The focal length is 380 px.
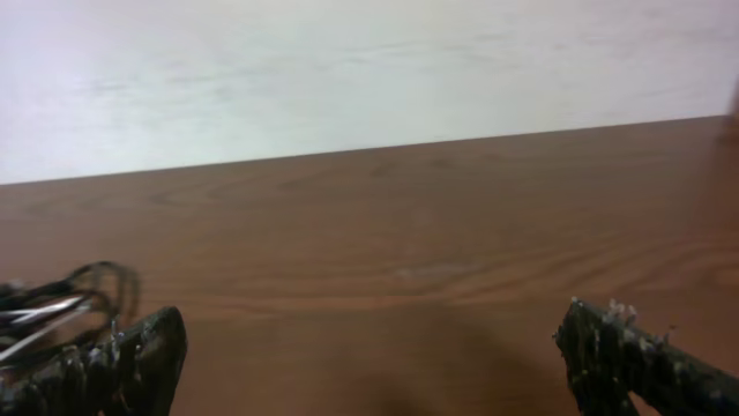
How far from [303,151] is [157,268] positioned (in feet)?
0.92

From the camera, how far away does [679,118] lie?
0.57 meters

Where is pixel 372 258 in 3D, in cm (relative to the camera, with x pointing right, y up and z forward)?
(0.6, -5.2, 37.6)

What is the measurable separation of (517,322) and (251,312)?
0.735 ft

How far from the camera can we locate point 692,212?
0.38 metres

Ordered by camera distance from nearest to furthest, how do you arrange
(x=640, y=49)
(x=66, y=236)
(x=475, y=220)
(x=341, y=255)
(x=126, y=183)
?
(x=341, y=255) < (x=475, y=220) < (x=66, y=236) < (x=640, y=49) < (x=126, y=183)

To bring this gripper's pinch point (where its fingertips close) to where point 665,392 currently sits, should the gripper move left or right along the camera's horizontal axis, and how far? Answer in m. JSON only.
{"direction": "right", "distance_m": 0.052}

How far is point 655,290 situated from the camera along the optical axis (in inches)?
11.92

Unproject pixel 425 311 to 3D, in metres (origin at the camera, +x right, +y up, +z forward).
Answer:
(0.049, -0.087, 0.312)

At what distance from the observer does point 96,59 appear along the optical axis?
539 mm

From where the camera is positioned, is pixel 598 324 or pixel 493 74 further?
pixel 493 74

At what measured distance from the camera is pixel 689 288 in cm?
30.1

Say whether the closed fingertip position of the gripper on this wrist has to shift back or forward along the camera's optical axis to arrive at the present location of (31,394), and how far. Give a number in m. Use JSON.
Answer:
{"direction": "back", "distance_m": 0.037}

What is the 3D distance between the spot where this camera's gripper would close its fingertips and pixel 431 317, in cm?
22.5

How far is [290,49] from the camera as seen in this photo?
525 mm

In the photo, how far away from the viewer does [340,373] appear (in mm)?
272

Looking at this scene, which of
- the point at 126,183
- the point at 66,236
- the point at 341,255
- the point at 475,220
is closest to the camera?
the point at 341,255

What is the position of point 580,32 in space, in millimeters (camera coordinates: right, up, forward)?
(293, 237, 508)

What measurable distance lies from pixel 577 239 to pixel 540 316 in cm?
11.4

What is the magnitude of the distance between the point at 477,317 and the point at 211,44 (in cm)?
49.4

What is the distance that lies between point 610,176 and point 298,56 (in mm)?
438

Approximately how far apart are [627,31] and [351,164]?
422mm

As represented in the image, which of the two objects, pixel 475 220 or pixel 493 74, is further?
pixel 493 74

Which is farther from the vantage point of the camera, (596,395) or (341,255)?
(341,255)

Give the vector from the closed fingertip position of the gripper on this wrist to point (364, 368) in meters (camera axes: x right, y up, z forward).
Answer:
(-0.001, -0.083, 0.179)

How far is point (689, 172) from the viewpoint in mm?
443

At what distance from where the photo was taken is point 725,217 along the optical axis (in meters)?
0.37
